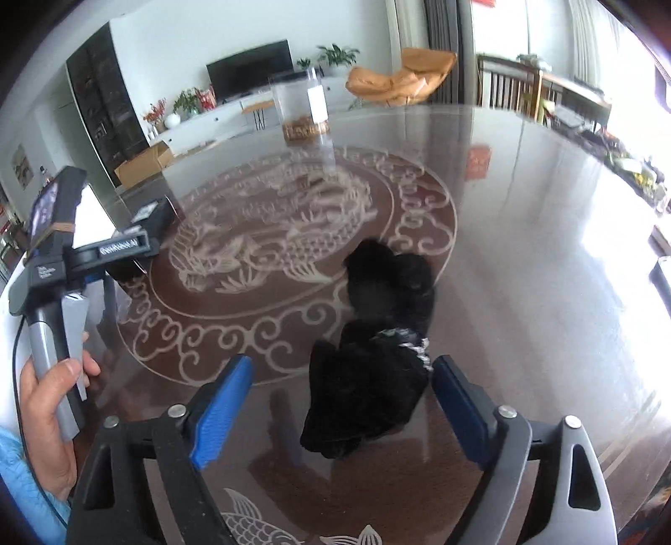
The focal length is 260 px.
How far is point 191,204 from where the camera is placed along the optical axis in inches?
11.09

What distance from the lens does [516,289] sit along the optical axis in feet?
0.471

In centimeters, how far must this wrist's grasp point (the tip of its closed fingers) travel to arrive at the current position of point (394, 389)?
4.6

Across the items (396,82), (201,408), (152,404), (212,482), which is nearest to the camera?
(201,408)

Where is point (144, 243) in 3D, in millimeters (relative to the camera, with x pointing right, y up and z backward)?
(-156, 35, -161)

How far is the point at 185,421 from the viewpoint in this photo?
6.2 cm

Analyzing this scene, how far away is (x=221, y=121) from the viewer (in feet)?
6.922

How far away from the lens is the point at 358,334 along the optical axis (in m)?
0.109

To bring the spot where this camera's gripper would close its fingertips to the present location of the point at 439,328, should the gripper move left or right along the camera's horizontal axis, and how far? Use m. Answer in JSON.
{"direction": "right", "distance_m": 0.055}

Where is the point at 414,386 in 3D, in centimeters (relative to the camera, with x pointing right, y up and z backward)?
(2.9, -3.9, -9.3)

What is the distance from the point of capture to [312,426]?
9.4cm

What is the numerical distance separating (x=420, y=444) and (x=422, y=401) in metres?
0.022

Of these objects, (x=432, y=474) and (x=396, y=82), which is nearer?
(x=432, y=474)

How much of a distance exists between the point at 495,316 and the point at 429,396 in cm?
6.5

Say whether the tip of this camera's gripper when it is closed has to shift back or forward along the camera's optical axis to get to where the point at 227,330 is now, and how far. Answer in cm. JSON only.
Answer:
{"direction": "forward", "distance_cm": 2.6}

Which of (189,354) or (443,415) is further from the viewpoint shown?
(189,354)

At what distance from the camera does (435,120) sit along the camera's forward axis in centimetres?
37.1

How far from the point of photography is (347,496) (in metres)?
0.089

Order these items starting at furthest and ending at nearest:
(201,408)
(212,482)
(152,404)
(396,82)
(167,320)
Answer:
(396,82) > (167,320) > (152,404) > (212,482) > (201,408)

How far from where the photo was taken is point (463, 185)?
0.225m

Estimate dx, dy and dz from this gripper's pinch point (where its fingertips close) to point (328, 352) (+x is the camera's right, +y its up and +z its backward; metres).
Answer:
(-0.006, 0.010, 0.025)

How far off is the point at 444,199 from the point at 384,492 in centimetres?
22.5

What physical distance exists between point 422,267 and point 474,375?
6.4 cm

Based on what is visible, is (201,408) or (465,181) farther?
(465,181)

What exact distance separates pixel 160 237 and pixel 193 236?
0.056m

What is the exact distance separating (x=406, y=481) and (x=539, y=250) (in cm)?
19.0

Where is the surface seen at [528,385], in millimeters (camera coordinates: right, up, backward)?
(102, -53, -105)
